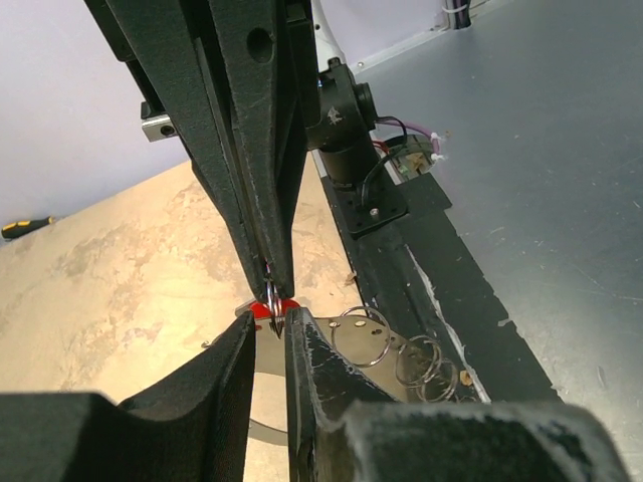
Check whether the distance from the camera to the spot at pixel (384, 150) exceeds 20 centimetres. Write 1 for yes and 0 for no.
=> 1
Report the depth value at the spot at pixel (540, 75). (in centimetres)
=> 55.9
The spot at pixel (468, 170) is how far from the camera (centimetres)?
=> 49.2
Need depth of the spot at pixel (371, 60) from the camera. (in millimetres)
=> 734
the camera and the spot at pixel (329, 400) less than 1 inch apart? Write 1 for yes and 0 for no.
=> 0
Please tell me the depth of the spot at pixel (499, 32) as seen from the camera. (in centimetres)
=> 66.1
